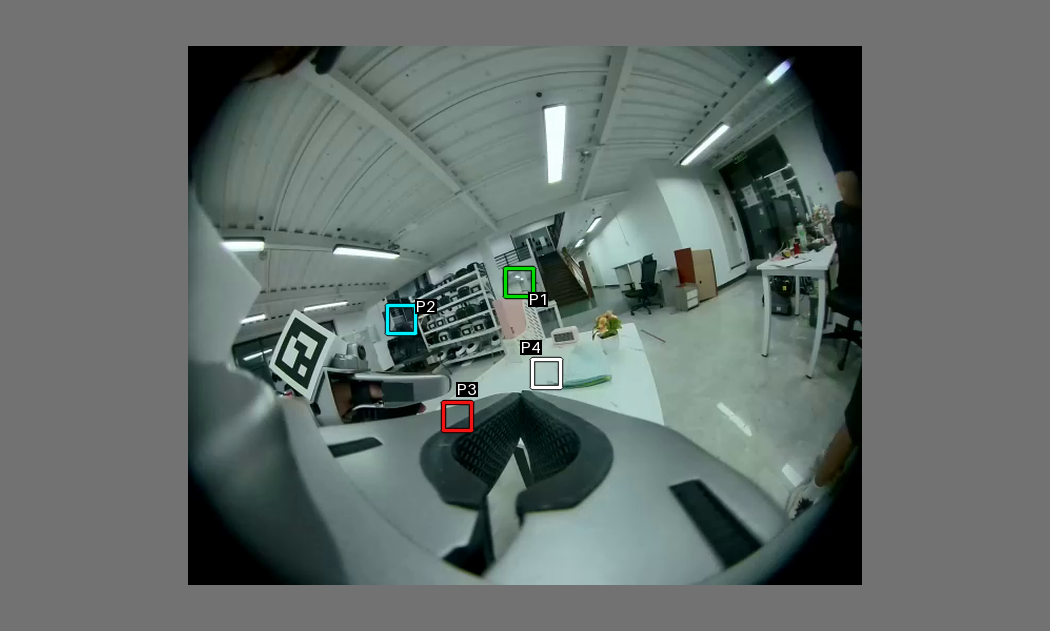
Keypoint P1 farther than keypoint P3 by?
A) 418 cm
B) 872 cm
A)

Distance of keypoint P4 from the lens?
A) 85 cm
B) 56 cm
B)

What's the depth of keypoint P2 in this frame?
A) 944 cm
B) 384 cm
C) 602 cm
B)

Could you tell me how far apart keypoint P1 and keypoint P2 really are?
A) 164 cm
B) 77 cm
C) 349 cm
C)

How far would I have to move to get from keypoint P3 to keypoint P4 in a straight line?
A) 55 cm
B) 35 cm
A)

